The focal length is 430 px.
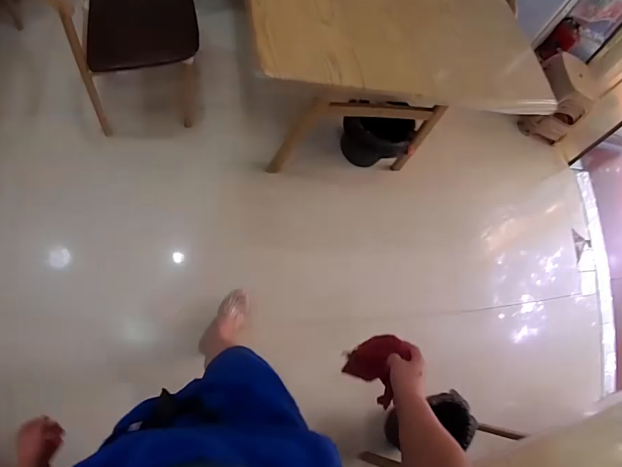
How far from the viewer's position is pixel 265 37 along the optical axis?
0.773 metres

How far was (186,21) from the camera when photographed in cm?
108.1

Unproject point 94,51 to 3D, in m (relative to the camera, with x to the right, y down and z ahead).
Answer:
(-0.586, -0.520, 1.006)

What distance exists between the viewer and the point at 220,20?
59.83 inches

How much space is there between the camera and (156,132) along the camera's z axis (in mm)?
1337

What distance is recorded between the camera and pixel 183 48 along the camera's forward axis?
1.054 meters

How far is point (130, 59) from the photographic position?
3.355ft

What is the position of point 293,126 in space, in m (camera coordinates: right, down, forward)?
(-0.051, -0.359, 1.412)

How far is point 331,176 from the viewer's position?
153.4 centimetres

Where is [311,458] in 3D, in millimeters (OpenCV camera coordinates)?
(9, 170, 295)

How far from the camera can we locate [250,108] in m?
1.457

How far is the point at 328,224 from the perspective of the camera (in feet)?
5.257
